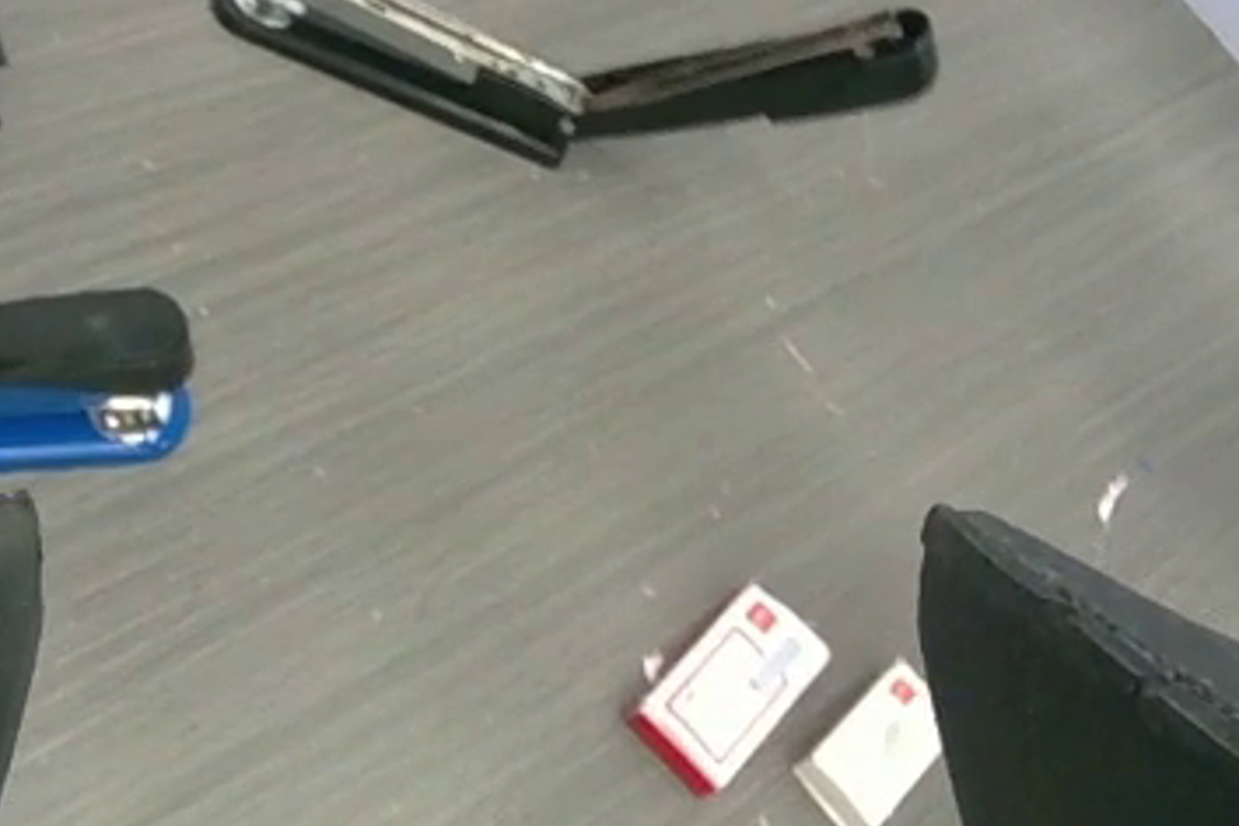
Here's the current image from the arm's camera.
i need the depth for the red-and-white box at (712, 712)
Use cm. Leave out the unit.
49.6
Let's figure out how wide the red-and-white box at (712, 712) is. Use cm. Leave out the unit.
3.9
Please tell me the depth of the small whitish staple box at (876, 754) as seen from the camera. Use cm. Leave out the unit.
50.8
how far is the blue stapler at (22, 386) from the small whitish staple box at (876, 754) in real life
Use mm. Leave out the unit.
302
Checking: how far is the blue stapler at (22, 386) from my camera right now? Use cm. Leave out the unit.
43.9
